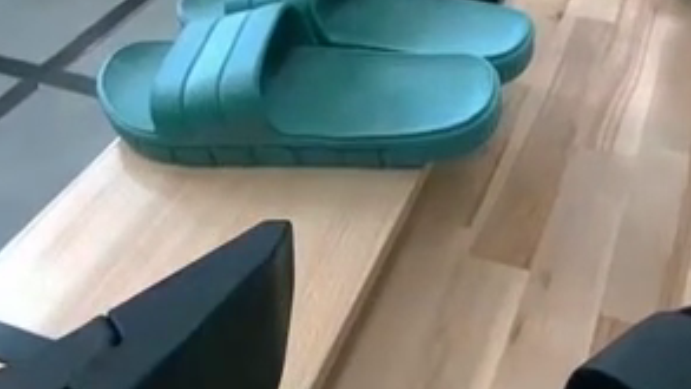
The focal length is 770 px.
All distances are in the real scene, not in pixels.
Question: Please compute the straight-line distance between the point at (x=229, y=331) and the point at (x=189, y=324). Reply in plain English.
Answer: It comes to 8 mm.

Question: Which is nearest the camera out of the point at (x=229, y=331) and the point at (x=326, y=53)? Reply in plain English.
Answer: Pretty sure it's the point at (x=229, y=331).

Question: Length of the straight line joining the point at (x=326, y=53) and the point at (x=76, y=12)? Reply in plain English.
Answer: My estimate is 2215 mm.

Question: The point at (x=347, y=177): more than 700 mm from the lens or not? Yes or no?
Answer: no

